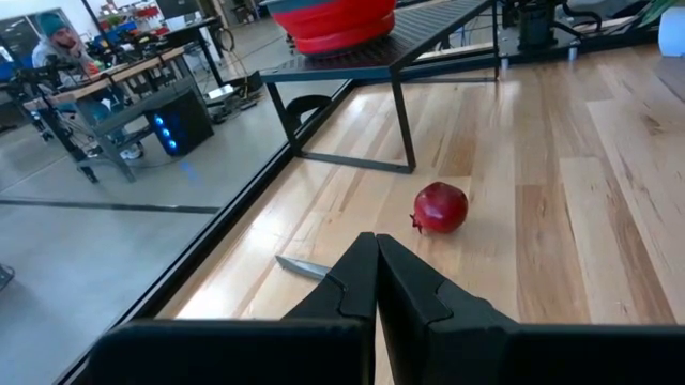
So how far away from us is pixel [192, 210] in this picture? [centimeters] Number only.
238.0
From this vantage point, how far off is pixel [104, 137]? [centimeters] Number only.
299.5
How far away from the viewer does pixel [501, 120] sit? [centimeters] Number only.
48.3
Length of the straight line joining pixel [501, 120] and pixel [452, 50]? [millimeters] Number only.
359
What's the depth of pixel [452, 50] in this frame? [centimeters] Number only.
76.8
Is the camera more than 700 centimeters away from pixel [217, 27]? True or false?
false
